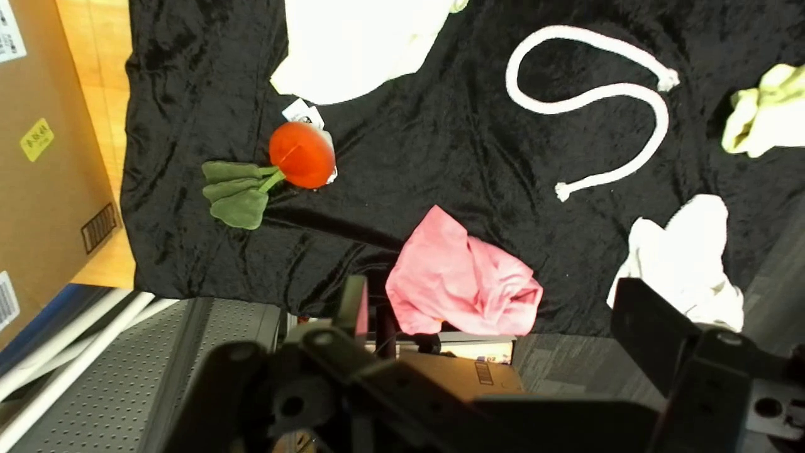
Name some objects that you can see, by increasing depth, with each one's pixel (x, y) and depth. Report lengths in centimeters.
- cardboard box: [57, 209]; 51.5 cm
- white cloth: [339, 51]; 53.3 cm
- red radish plush toy: [302, 154]; 54.8 cm
- pale yellow cloth: [768, 116]; 56.0 cm
- pink cloth: [441, 272]; 67.6 cm
- white cloth: [681, 262]; 69.7 cm
- perforated gray metal panel: [106, 410]; 113.4 cm
- cardboard box: [468, 379]; 120.4 cm

